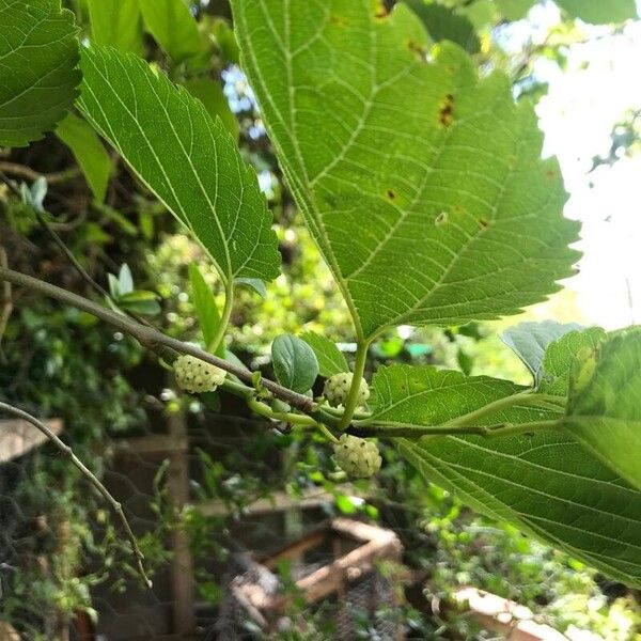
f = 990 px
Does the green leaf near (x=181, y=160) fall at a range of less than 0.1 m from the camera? no
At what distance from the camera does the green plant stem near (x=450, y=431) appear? about 0.251 m
